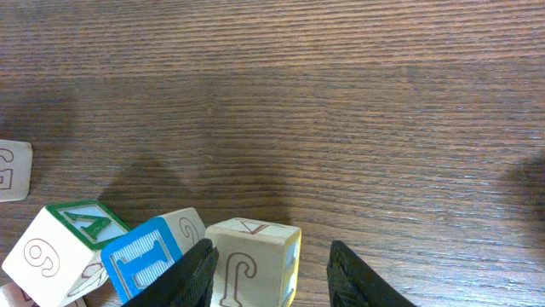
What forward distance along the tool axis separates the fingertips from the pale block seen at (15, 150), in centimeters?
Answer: 5.2 centimeters
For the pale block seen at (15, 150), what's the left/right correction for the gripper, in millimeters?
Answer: left by 128 millimeters
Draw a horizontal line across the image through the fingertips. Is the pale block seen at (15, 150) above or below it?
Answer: above
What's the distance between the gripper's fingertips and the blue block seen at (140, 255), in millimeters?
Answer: 49 millimeters
